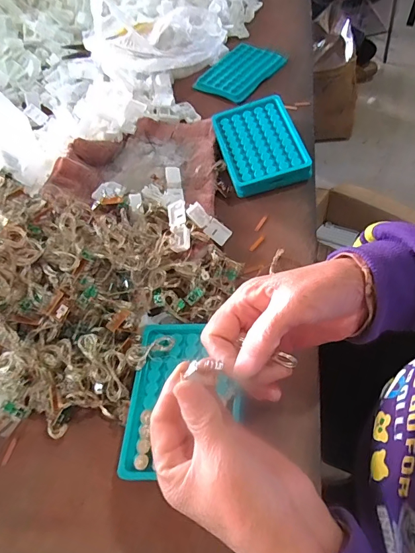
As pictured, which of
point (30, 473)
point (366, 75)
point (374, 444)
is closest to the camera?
point (374, 444)

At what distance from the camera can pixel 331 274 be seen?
0.23 meters

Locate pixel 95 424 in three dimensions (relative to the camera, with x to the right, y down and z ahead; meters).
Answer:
(-0.099, 0.136, 0.364)

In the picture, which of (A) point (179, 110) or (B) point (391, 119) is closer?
(A) point (179, 110)

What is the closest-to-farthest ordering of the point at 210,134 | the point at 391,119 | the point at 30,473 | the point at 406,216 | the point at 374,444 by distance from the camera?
the point at 374,444
the point at 30,473
the point at 210,134
the point at 406,216
the point at 391,119

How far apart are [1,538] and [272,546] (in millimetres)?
251

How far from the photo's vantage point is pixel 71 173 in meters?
0.44

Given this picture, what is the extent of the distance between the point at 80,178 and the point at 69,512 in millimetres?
327

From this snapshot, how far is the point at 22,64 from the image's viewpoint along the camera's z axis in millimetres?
682

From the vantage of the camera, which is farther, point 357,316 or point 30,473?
point 30,473

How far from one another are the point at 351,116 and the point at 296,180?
3.707 ft

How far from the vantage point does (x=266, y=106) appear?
1.638ft

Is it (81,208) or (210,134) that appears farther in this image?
(210,134)

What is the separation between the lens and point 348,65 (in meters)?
1.19

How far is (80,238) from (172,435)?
0.23 metres

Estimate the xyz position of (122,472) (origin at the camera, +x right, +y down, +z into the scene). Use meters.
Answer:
(-0.066, 0.157, 0.314)

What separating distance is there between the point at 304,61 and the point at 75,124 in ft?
1.20

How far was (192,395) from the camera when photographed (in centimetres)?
21.9

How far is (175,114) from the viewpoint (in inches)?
21.95

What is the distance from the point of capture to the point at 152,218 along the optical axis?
431mm

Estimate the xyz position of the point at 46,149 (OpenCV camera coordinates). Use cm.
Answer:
(-20.5, -16.6, 53.2)

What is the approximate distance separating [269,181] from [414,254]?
23.7 centimetres

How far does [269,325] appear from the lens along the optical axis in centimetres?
21.9
